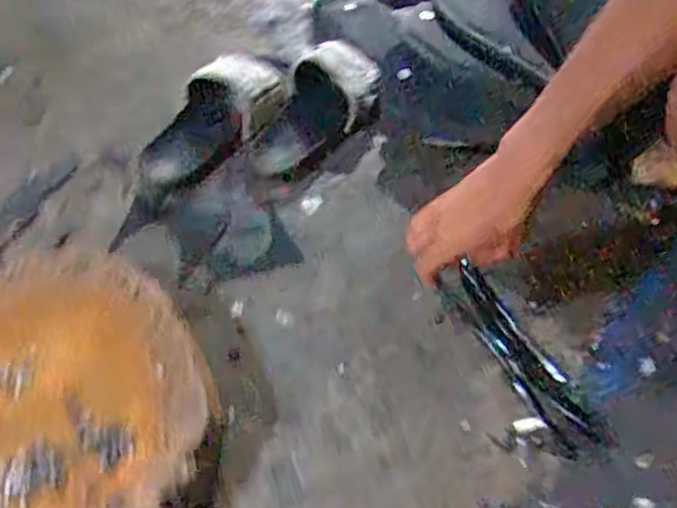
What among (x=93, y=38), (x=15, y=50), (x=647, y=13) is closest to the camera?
(x=647, y=13)

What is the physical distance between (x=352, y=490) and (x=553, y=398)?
0.794 ft

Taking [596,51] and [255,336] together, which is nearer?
[596,51]

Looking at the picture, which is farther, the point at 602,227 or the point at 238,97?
the point at 238,97

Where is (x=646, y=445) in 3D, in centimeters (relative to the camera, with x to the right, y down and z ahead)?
(32.0, 19.9, 72.8)

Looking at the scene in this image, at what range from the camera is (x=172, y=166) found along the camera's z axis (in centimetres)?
85.6

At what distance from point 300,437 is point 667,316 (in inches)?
16.51

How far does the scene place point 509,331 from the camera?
0.787m

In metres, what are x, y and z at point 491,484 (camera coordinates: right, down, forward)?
(0.161, 0.243, 0.736)

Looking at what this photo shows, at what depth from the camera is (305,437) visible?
75.9 centimetres

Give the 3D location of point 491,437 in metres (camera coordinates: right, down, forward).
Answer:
(0.166, 0.199, 0.760)

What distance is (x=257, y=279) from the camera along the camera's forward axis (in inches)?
32.57

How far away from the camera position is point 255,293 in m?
0.811

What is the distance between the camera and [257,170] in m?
0.872

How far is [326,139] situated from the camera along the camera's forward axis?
896 millimetres

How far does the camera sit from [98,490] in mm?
634

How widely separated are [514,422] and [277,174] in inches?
16.05

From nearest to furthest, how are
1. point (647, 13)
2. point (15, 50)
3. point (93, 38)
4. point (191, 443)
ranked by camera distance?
point (647, 13) → point (191, 443) → point (15, 50) → point (93, 38)

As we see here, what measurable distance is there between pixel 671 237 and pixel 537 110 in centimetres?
31.2

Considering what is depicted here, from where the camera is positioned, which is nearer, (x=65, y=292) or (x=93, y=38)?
(x=65, y=292)

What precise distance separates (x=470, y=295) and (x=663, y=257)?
0.694 feet

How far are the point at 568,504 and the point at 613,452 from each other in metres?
0.074

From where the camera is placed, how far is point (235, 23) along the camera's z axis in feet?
3.541
